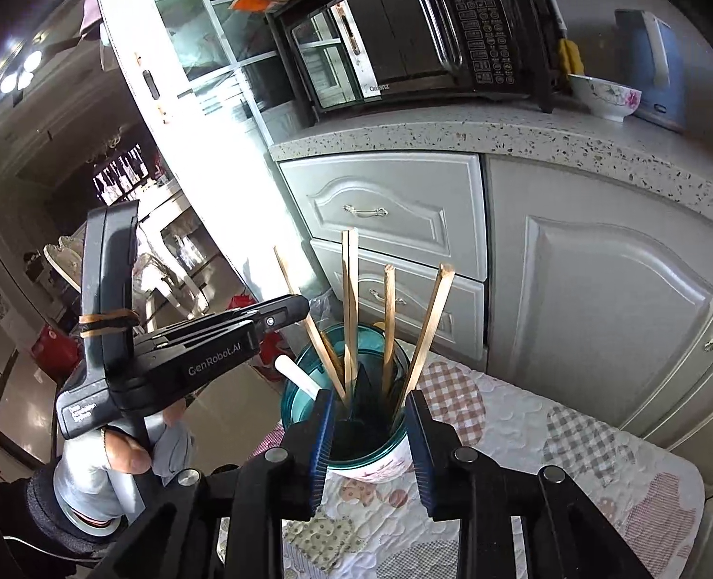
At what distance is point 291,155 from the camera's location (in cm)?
57.4

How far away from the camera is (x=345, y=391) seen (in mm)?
269

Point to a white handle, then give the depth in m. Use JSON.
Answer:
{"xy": [297, 374], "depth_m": 0.255}

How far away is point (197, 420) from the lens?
1.086m

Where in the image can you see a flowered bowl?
[606,97]

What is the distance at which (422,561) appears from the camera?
19.1cm

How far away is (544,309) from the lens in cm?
41.8

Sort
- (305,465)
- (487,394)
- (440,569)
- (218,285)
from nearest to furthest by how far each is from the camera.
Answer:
(305,465) → (440,569) → (487,394) → (218,285)

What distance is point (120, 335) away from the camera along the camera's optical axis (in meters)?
0.104

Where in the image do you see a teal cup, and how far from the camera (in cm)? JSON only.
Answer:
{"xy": [356, 416], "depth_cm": 24.2}

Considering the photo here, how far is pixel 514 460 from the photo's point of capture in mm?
241

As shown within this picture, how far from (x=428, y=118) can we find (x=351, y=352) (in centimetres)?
32.7

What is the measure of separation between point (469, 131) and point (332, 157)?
0.271m

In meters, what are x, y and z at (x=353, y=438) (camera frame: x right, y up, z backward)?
(-0.003, -0.127, -0.231)

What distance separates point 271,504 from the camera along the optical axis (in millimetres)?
56

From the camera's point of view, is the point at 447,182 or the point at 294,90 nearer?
the point at 447,182

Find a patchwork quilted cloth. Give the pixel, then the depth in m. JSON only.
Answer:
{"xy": [553, 444], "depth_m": 0.235}

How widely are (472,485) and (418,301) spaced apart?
1.791 ft

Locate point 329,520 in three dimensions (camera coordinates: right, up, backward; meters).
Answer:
(-0.032, -0.251, -0.249)

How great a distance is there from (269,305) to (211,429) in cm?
115.9

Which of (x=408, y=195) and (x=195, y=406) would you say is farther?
(x=195, y=406)
